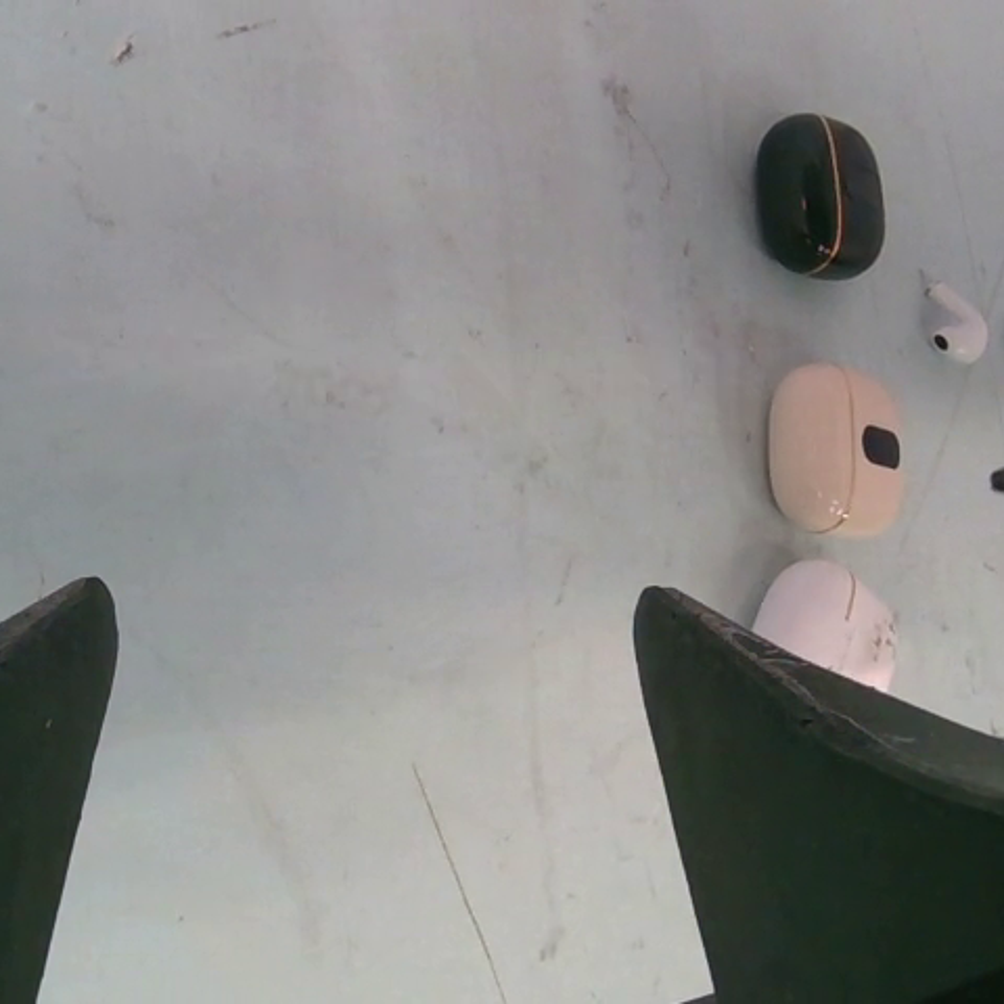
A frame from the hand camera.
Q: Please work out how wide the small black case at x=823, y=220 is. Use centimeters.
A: Just about 4.1 centimeters.
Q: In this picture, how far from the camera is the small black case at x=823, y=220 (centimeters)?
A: Somewhere near 28.2 centimeters.
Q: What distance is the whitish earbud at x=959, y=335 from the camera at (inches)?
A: Somewhere near 12.6 inches.
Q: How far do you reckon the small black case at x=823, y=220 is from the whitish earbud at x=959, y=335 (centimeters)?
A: I get 8.4 centimeters.
